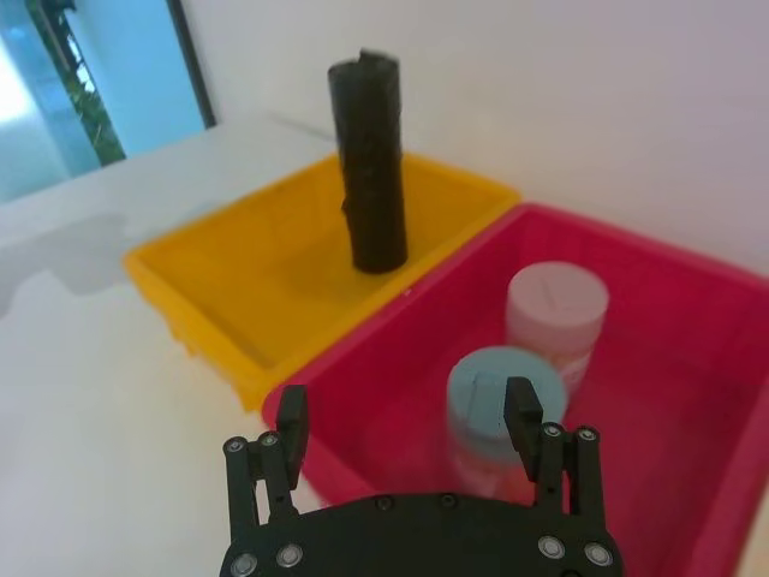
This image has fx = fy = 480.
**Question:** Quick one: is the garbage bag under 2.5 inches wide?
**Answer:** yes

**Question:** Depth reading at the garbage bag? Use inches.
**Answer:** 13.3

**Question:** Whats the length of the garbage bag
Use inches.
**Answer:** 6.7

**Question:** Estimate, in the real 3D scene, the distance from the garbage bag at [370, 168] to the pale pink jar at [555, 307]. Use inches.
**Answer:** 6.6

